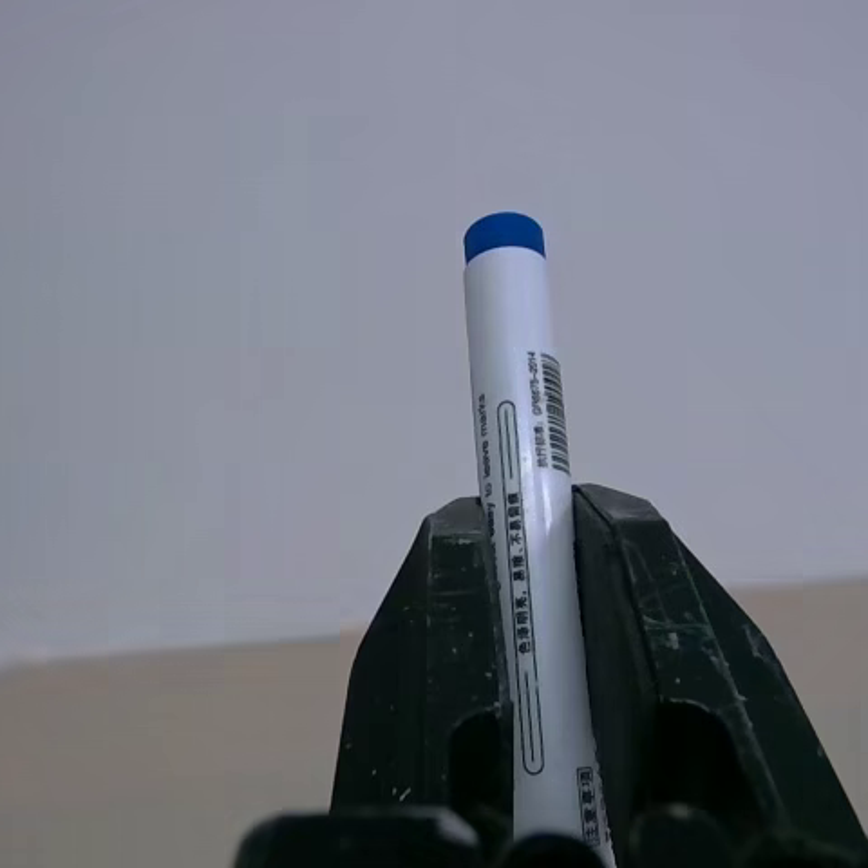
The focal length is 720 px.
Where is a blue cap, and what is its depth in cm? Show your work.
Pixel: (498, 230)
Edge pixels: (463, 239), (540, 232)
Apparent span = √((540 - 463)² + (239 - 232)²) = 77 px
Real span ≈ 1.2 cm
Distance = focal length × real span / apparent span = 720 × 1.2 / 77 = 11.2 cm
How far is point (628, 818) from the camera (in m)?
0.07
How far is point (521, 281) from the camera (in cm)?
10.6
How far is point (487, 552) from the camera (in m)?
0.08
